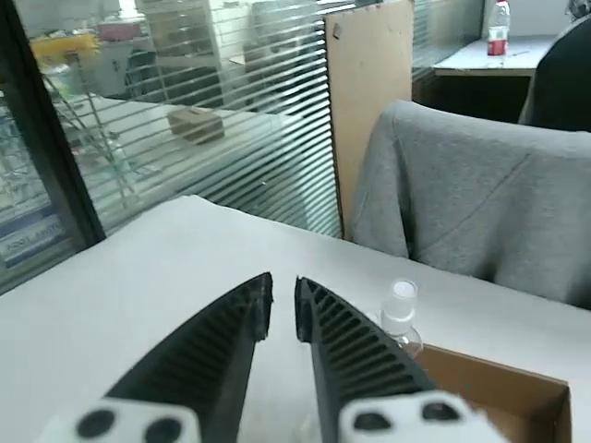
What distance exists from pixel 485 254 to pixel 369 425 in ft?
1.57

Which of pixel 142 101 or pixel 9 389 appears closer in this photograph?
pixel 9 389

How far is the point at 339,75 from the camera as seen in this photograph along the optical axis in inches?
44.79

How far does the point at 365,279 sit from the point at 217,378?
0.47 m

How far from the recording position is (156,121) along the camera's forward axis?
878 millimetres

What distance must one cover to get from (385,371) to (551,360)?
1.382 feet

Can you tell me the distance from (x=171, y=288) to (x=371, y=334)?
0.51 m

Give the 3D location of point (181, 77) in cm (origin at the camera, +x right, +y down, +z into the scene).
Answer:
(-26.4, -30.9, 89.5)

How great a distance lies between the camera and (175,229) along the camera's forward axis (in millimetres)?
707

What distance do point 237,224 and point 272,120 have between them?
525mm

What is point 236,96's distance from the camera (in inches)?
40.17

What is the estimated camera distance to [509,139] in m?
0.41

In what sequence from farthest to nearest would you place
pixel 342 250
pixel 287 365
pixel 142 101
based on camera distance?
pixel 142 101 → pixel 342 250 → pixel 287 365

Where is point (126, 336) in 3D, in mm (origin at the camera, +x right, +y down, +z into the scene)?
(-212, 136, 497)

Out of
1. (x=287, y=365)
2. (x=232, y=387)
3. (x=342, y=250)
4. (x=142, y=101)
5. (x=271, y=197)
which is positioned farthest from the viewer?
(x=271, y=197)

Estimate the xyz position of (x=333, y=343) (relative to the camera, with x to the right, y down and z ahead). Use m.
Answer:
(0.007, 0.029, 0.100)

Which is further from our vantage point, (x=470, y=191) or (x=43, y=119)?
(x=43, y=119)

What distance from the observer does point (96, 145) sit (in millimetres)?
793

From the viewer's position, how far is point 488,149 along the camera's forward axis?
424 mm

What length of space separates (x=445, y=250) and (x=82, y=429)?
0.52m

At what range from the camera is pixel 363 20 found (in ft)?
3.80

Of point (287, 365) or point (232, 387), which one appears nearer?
point (232, 387)

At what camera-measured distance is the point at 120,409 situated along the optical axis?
75 mm
